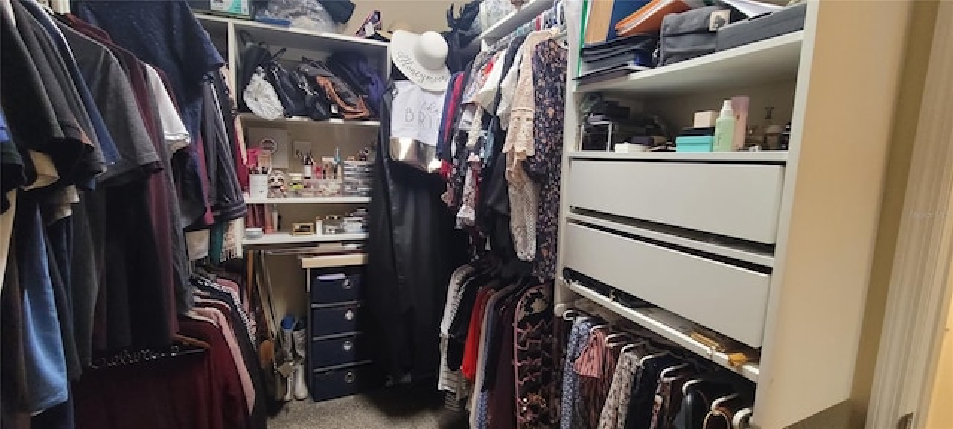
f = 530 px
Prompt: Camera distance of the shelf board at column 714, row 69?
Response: About 57.4 inches.

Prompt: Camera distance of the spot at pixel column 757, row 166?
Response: About 50.8 inches.

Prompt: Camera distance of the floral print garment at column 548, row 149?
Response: About 73.2 inches.

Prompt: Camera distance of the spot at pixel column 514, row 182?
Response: About 74.1 inches.

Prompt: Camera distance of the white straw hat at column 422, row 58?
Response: About 100.0 inches.

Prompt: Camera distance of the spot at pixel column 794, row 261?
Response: About 50.4 inches.

